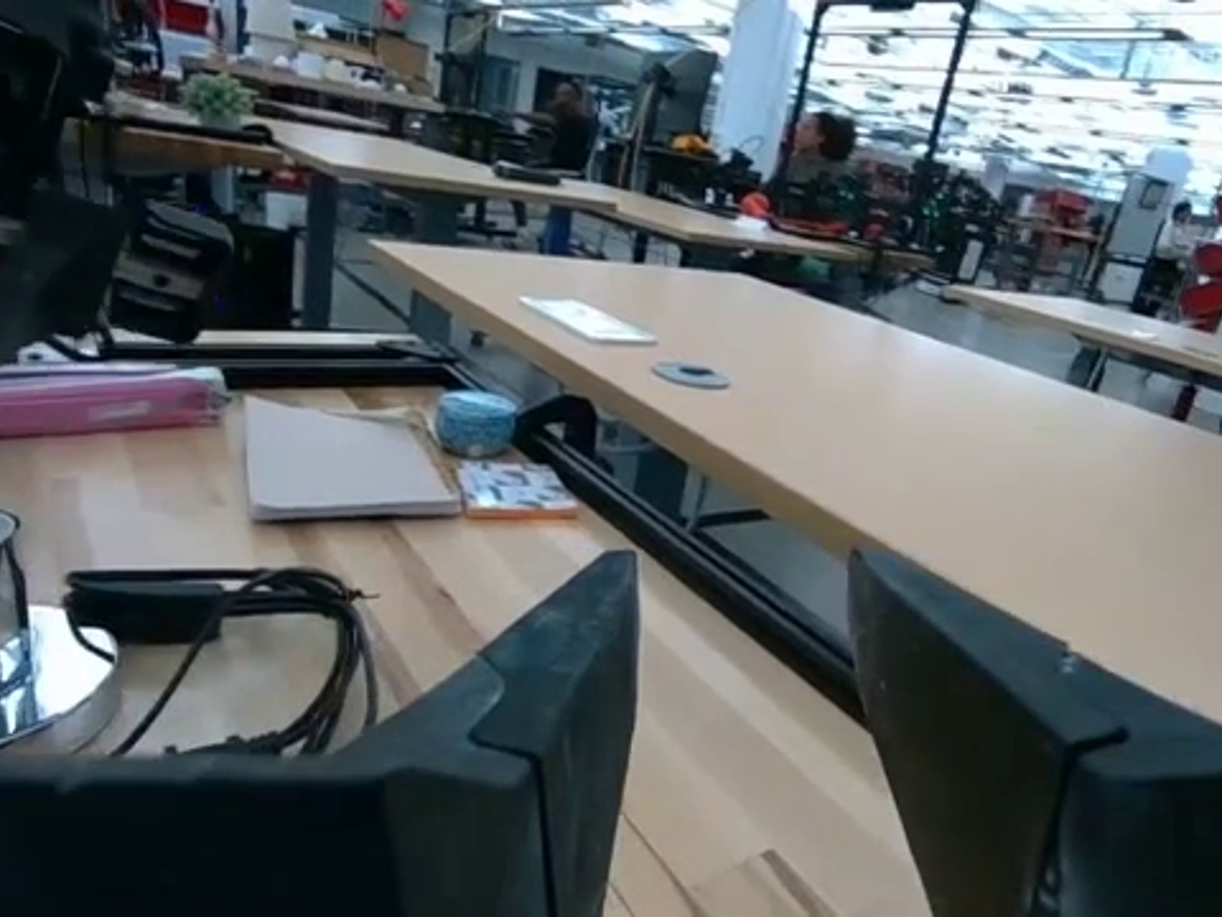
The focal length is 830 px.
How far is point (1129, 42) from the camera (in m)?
4.463
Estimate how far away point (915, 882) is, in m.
0.328
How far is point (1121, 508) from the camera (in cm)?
67.4
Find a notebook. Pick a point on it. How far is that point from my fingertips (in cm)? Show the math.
Where the fingertips would meet: pixel (742, 602), depth ≈ 10.9 cm
Notebook: pixel (339, 467), depth ≈ 55.3 cm
Ahead = object depth - fingertip depth = 55.3 - 10.9 = 44.4 cm
Right of the fingertips ≈ -22.7 cm
Down from the fingertips ≈ -1.5 cm
Total distance = √(ahead² + right² + down²) = √(44.4² + (-22.7)² + (-1.5)²) = 49.9 cm
